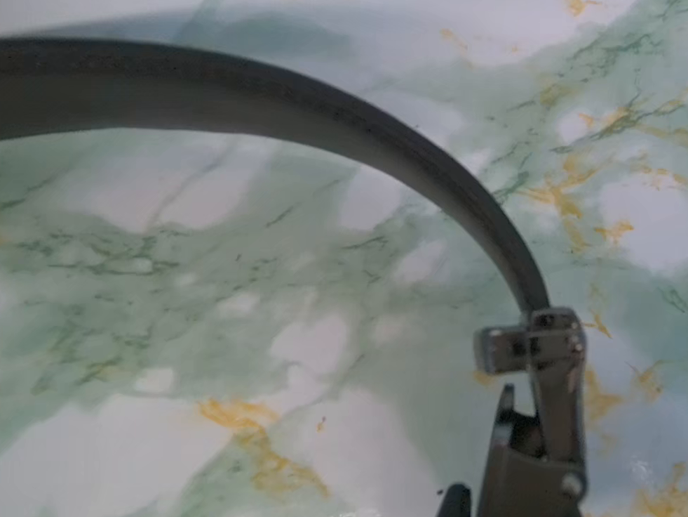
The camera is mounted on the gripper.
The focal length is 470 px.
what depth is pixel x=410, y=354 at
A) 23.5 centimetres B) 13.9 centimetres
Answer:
B)
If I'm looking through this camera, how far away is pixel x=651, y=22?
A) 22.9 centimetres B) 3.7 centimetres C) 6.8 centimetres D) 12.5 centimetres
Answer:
D)
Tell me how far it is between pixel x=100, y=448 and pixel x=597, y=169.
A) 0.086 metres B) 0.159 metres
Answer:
B)
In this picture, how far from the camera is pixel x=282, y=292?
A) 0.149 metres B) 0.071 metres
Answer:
A)
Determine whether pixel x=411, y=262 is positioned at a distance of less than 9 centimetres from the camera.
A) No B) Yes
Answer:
A)
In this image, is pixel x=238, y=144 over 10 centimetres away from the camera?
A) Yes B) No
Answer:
A)
